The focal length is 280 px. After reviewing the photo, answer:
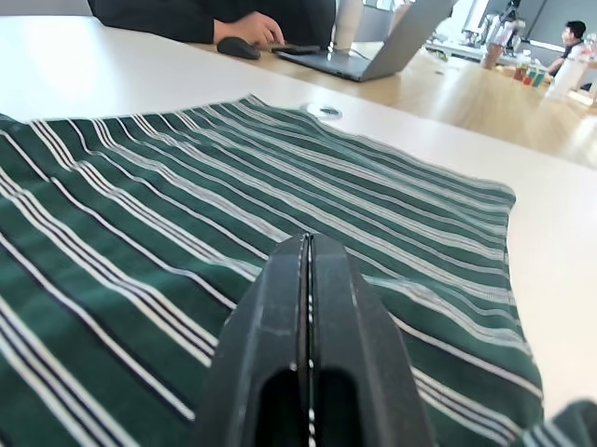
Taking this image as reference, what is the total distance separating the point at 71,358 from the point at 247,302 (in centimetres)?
9.2

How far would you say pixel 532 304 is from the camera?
0.166 m

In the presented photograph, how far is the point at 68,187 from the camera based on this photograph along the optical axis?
178mm

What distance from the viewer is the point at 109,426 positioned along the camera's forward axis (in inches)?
3.81

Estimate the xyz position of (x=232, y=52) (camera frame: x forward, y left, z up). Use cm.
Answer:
(56.3, 13.7, 36.3)

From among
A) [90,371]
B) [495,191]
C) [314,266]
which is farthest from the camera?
[495,191]

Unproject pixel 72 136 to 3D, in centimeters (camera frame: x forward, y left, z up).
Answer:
(21.0, 17.0, 7.3)

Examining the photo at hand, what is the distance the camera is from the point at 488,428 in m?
0.108

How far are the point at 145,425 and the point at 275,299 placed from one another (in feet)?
0.256

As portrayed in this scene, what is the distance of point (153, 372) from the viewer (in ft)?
0.360

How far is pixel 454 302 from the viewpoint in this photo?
149 millimetres

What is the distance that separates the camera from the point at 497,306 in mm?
156

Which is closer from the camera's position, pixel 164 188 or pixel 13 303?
pixel 13 303

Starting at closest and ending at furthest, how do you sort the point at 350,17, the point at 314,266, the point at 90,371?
1. the point at 314,266
2. the point at 90,371
3. the point at 350,17

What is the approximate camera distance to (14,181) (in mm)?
173

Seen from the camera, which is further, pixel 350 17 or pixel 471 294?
pixel 350 17

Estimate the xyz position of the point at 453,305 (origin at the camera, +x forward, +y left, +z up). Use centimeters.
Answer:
(14.6, -7.8, -3.6)

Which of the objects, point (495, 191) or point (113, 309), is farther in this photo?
point (495, 191)

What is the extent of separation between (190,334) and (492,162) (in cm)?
36.5

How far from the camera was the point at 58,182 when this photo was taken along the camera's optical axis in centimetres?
18.0

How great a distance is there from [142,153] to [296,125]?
0.167 m

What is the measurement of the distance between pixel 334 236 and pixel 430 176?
15.0cm

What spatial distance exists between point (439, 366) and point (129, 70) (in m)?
0.481
